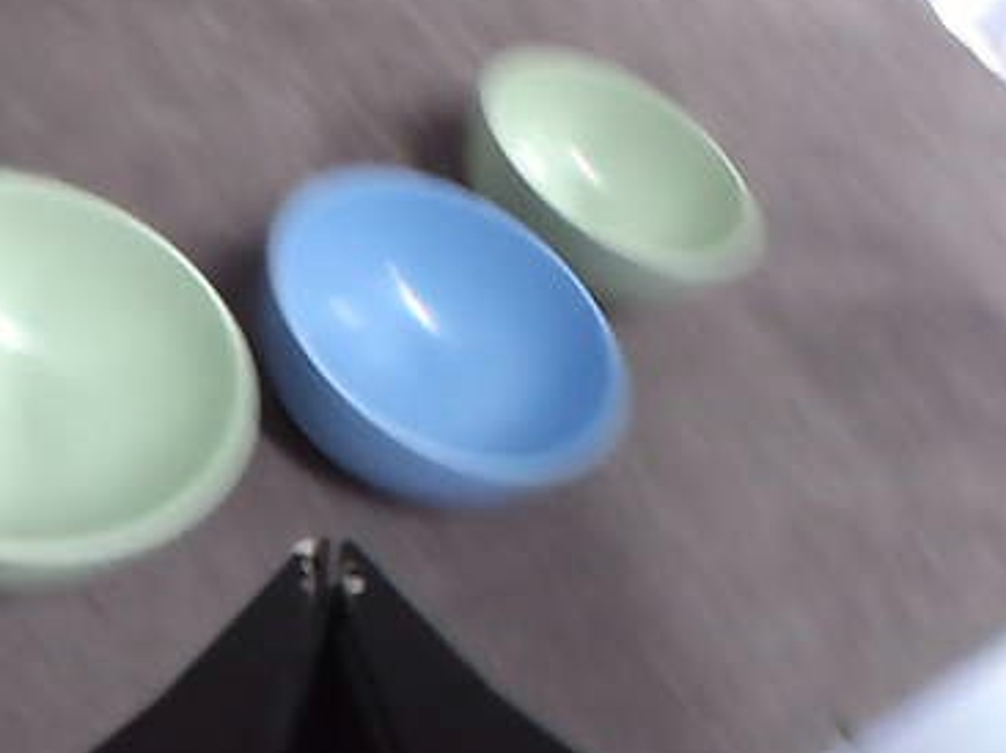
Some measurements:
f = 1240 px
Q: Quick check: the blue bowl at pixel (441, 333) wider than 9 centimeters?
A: yes
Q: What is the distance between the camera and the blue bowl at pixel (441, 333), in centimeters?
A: 49.6 centimeters
